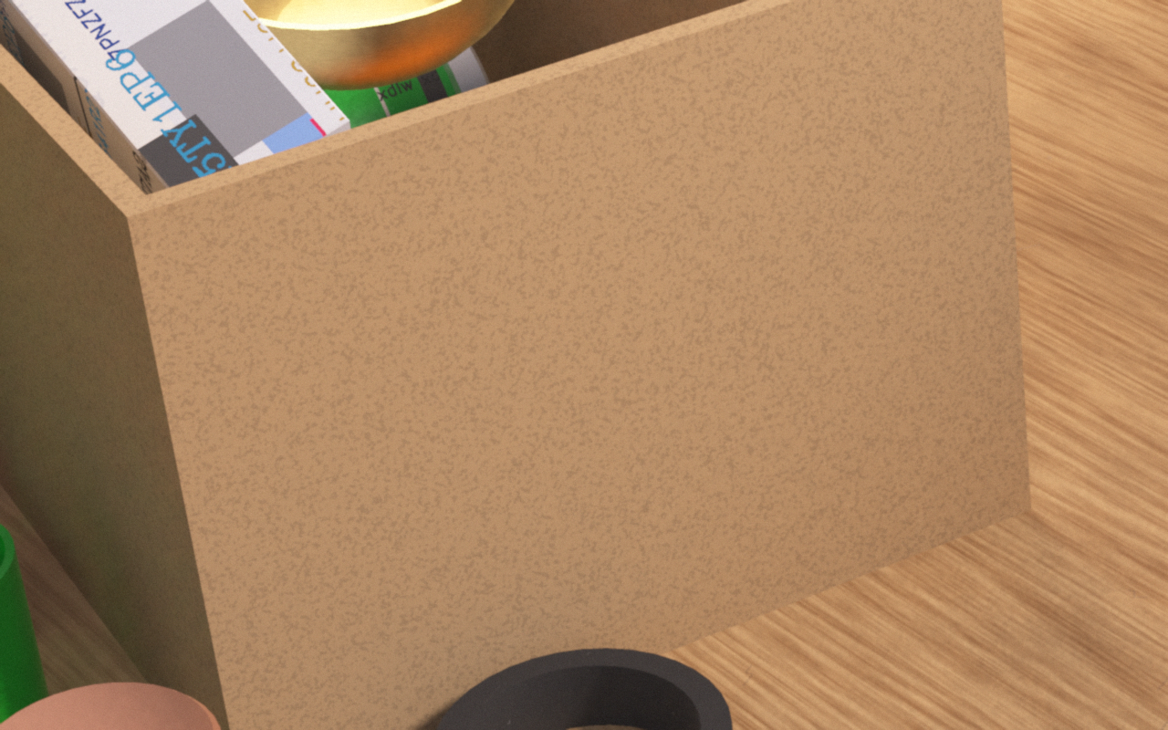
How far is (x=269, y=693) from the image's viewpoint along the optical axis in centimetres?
112.6

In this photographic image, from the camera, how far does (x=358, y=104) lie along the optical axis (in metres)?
1.369

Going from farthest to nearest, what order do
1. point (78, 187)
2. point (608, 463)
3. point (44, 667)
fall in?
point (44, 667) > point (608, 463) > point (78, 187)

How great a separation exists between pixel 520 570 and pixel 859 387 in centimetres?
13.2

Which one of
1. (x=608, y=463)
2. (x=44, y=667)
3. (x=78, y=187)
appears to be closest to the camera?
(x=78, y=187)

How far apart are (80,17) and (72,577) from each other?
8.50 inches

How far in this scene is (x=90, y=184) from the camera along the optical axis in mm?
1059

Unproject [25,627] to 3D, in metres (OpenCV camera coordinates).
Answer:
(-0.181, 0.085, 1.150)

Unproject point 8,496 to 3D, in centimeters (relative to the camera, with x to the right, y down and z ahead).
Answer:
(-21.6, 4.9, 133.0)

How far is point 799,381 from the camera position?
1.173 meters

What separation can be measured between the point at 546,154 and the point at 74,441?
0.212 metres

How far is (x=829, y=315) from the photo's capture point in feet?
3.830

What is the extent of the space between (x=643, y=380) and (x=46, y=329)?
201 millimetres

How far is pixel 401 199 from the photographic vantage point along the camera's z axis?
3.519 ft

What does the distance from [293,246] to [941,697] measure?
0.874 feet

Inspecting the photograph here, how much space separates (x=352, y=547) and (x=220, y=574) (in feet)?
0.146

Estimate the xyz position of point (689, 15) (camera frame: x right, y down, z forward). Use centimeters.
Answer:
(4.0, -13.3, 135.0)

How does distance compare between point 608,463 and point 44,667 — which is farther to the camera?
point 44,667

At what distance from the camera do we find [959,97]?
1.155m

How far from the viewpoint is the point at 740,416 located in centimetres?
116.8

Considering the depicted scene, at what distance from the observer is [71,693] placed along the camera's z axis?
1.040 meters

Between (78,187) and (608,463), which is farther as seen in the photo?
(608,463)
